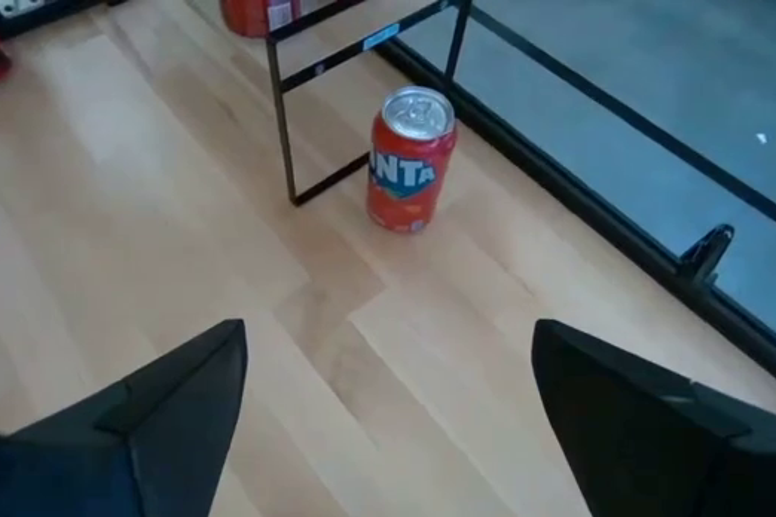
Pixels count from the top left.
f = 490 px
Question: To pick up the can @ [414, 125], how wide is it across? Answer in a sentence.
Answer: To fit around the can @ [414, 125], the fingers should spread 60 millimeters.

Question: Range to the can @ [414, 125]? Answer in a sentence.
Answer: In this image, the depth of the can @ [414, 125] is roughly 355 millimeters.

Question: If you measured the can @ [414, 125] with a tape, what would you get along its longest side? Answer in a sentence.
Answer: Judging from the image, the can @ [414, 125] is about 122 millimeters long.

